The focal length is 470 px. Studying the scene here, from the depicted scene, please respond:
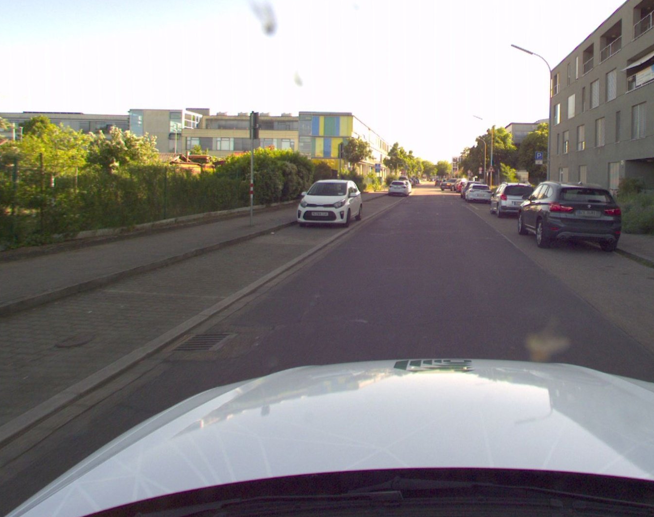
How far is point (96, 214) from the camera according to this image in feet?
34.7

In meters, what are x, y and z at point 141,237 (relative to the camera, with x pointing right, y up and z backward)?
(-3.88, 0.54, -11.56)

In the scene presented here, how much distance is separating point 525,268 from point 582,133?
4103cm

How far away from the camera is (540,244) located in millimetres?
10561

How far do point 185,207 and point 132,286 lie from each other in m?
7.32

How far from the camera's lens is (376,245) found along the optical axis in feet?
37.9

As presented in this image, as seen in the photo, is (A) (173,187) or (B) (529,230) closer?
(B) (529,230)

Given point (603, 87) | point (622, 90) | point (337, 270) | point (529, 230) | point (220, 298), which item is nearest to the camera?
point (220, 298)

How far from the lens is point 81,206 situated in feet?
33.8

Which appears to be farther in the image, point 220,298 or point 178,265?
point 178,265

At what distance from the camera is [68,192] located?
9.79 m

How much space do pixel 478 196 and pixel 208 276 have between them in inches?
1103

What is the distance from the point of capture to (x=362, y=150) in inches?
2629

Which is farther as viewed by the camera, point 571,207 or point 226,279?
point 571,207

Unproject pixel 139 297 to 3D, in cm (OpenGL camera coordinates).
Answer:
(-229, -43, -691)

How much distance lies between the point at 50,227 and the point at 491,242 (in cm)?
914

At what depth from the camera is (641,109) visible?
28399 mm

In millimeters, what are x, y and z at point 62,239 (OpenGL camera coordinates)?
(-4615, 445, -9879)

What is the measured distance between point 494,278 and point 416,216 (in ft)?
40.9

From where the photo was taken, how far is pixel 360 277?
7.92 m

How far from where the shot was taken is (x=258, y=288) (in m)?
7.51

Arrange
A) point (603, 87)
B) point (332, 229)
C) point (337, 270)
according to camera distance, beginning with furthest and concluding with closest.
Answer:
point (603, 87) > point (332, 229) > point (337, 270)

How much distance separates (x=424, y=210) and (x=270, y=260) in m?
15.2
